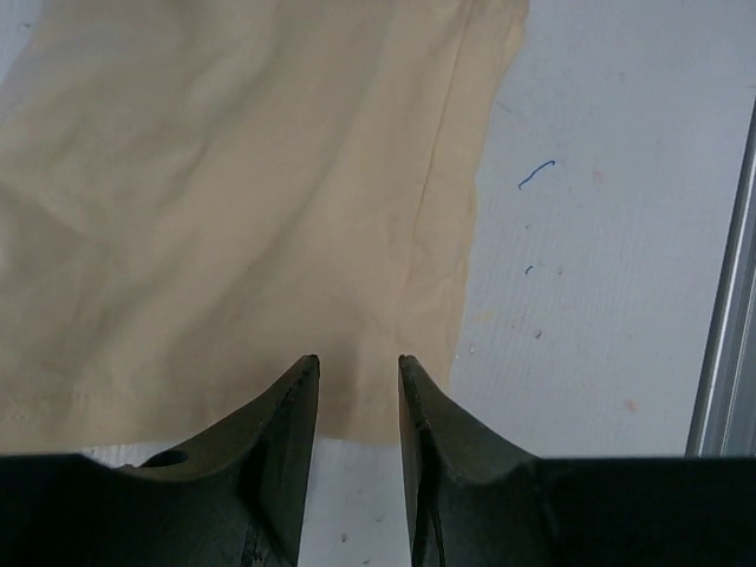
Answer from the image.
Input: What's the distance from the claw tips to the cloth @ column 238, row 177?
(A) 22.4 centimeters (B) 13.5 centimeters (C) 8.2 centimeters
Output: (C) 8.2 centimeters
